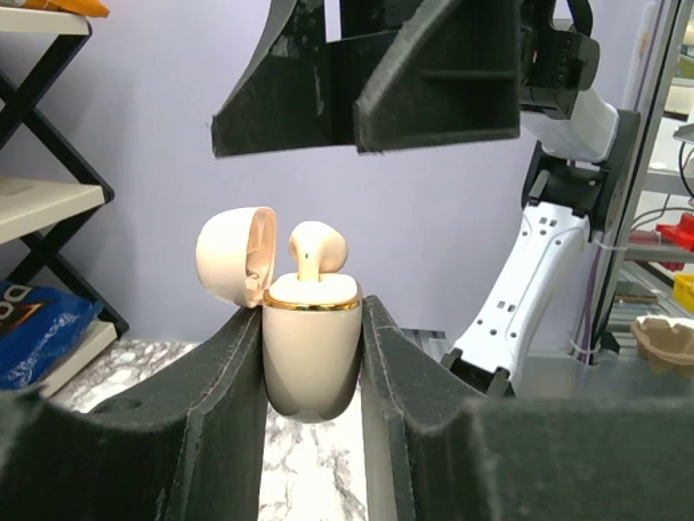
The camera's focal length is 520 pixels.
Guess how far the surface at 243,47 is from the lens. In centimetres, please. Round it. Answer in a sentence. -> From the lens, the surface at 243,47 is about 66 centimetres away.
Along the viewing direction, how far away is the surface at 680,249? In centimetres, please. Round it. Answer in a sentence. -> The depth of the surface at 680,249 is 121 centimetres.
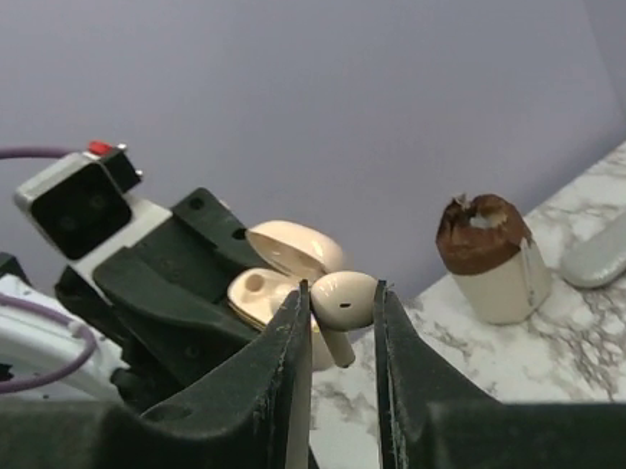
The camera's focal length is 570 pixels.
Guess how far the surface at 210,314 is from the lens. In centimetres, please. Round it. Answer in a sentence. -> From the lens, the surface at 210,314 is about 24 centimetres away.
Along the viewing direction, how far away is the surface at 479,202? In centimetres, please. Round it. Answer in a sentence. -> The depth of the surface at 479,202 is 68 centimetres.
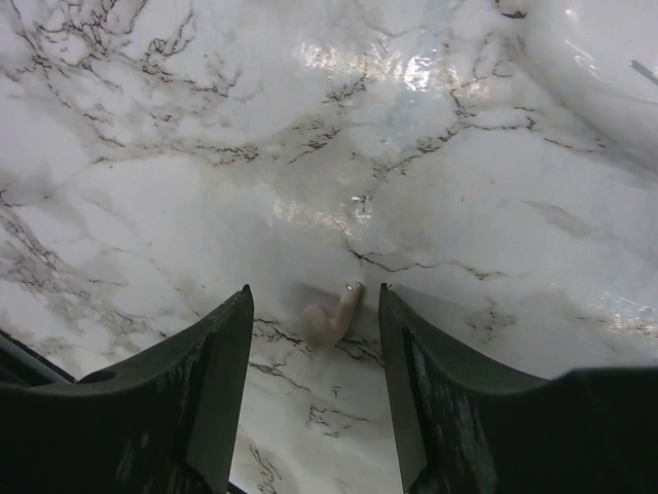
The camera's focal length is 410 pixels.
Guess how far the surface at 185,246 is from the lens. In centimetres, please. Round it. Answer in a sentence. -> From the lens, the surface at 185,246 is about 19 centimetres away.
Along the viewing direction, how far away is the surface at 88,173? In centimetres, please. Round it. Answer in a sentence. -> The depth of the surface at 88,173 is 21 centimetres.
